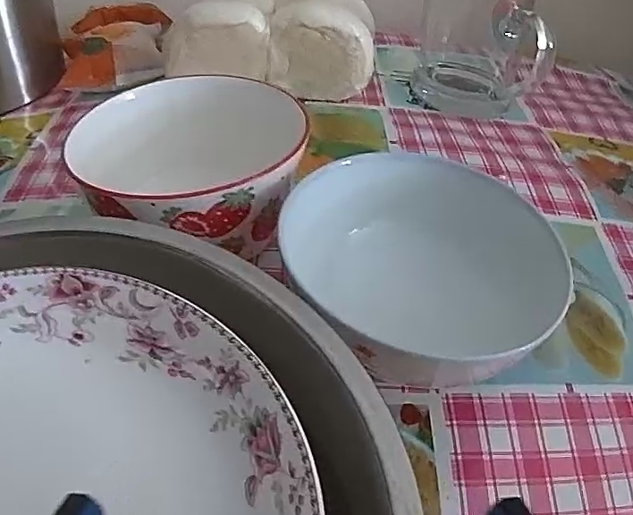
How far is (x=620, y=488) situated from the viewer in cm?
18.6

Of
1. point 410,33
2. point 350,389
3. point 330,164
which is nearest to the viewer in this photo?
point 350,389

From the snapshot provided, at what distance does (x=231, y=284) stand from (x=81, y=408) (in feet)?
0.220

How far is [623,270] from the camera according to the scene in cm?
28.4

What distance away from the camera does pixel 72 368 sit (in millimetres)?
176

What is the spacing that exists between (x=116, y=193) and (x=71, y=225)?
22mm

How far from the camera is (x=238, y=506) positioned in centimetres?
14.6

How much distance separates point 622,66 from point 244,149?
1.762 feet

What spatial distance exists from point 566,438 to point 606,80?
44.4 centimetres

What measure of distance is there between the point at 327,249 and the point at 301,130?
6.0 centimetres

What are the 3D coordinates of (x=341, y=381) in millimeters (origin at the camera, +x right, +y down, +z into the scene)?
(7, 36, 156)

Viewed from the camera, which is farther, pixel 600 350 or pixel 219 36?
pixel 219 36

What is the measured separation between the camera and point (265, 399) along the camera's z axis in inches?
6.08

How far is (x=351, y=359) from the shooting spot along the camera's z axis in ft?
0.524

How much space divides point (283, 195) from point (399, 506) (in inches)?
5.63

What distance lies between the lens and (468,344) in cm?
20.5

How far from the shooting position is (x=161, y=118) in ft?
0.925

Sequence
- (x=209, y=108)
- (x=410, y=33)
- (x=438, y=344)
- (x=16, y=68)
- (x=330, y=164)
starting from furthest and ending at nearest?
(x=410, y=33) > (x=16, y=68) > (x=209, y=108) > (x=330, y=164) > (x=438, y=344)

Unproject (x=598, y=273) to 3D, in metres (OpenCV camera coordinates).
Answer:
(0.157, 0.004, 0.280)

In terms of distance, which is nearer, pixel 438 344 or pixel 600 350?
pixel 438 344

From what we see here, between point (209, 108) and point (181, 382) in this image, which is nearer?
point (181, 382)

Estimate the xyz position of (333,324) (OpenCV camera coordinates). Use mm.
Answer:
(5, 21, 171)

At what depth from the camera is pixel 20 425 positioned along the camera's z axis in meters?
0.163
